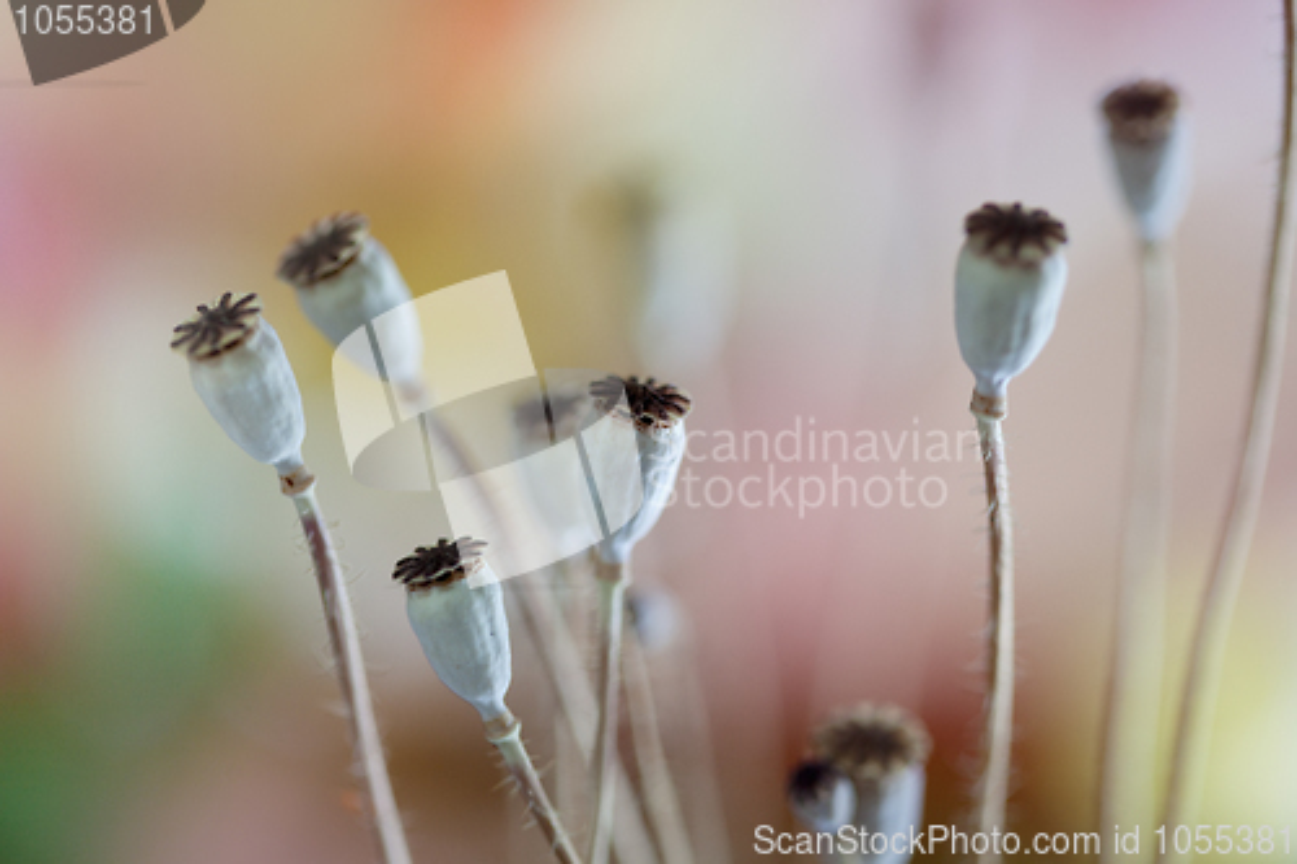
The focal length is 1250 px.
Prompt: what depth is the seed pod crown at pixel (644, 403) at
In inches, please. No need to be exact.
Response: Approx. 5 in.

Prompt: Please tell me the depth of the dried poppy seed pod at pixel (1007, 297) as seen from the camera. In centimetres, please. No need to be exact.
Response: Approx. 11 cm.

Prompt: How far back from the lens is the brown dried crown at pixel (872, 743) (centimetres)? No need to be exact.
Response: Approx. 13 cm.

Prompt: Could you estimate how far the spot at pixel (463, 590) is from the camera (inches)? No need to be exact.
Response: Approx. 5 in.

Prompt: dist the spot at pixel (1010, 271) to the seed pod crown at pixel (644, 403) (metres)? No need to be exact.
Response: Approx. 0.03 m.

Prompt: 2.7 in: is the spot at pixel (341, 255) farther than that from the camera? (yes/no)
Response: Yes.

